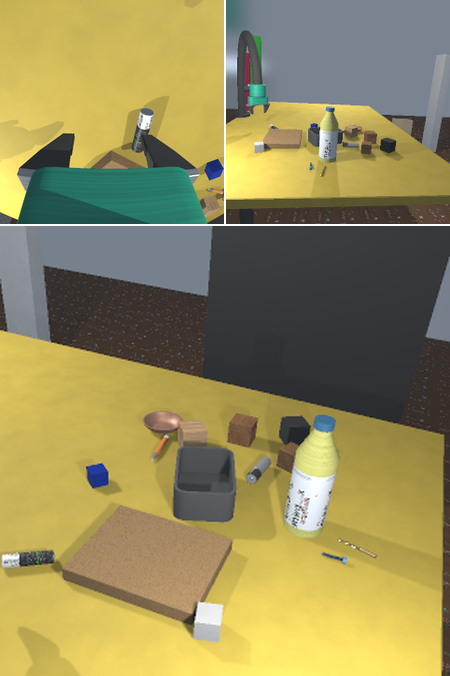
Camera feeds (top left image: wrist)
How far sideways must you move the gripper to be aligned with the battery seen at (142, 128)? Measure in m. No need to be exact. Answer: For the battery seen at (142, 128): 0.05 metres right.
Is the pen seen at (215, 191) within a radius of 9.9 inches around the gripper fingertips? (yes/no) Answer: No.
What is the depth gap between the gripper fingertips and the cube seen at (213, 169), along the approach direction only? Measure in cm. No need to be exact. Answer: 6 centimetres along the approach axis.
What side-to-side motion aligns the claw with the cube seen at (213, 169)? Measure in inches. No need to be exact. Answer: Close to 9 inches right.
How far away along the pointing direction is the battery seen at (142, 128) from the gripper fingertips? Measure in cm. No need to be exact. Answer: 6 centimetres.
